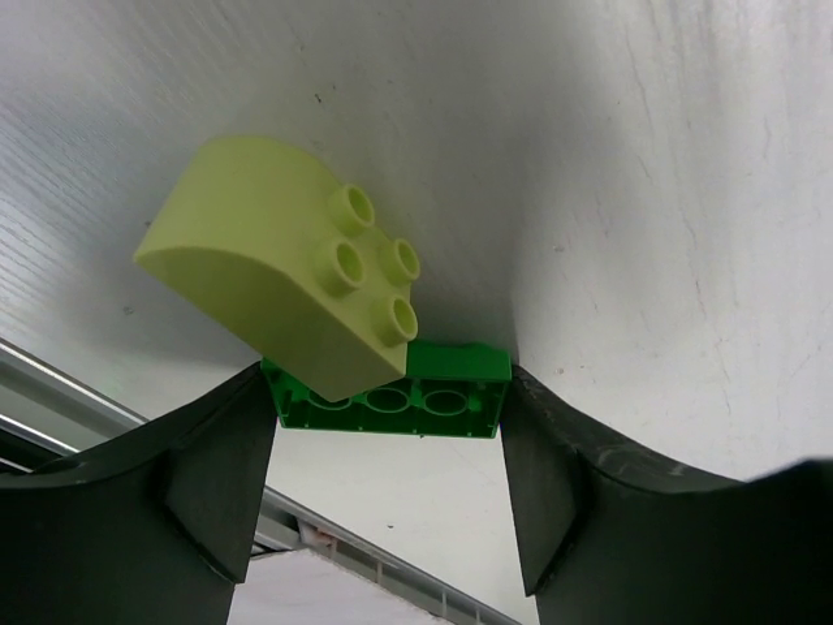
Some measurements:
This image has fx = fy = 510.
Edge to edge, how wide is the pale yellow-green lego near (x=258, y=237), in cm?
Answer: 3.5
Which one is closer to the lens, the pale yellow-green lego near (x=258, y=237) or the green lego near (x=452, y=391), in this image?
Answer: pale yellow-green lego
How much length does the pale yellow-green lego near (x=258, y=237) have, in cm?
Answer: 5.0
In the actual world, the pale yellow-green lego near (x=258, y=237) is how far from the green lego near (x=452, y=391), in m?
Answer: 0.073
